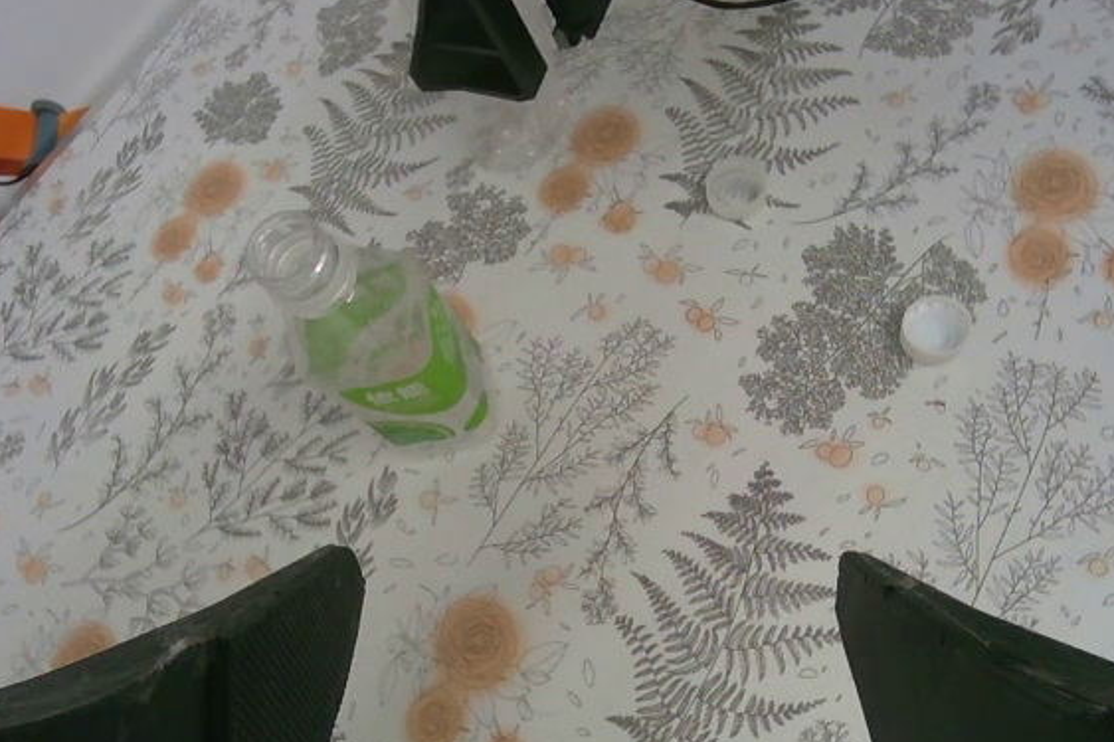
If the image were rotated 90 degrees clockwise, would the white cap at (x=934, y=329) be below or above the paler cap at (x=735, y=185)?
[A] below
[B] above
-> A
Trimming the picture from its left side, which would disappear sooner: the paler cap at (x=735, y=185) or the green-tinted bottle at (x=378, y=339)?
[A] the green-tinted bottle
[B] the paler cap
-> A
If the left arm grips the white cap at (x=934, y=329) across its width and the right arm grips the green-tinted bottle at (x=378, y=339) the same way, which arm's gripper is open wider, left arm or right arm?
[A] left arm
[B] right arm
-> B
Picture this frame reflected across its vertical center line. On which side of the white cap at (x=934, y=329), left or right, does the green-tinted bottle at (x=378, y=339) land?
[A] right
[B] left
-> A
A tally swapped the sizes of the two items. Which item, the paler cap at (x=735, y=185) or the green-tinted bottle at (x=378, y=339), did it record as the small one?
[A] the green-tinted bottle
[B] the paler cap
-> A
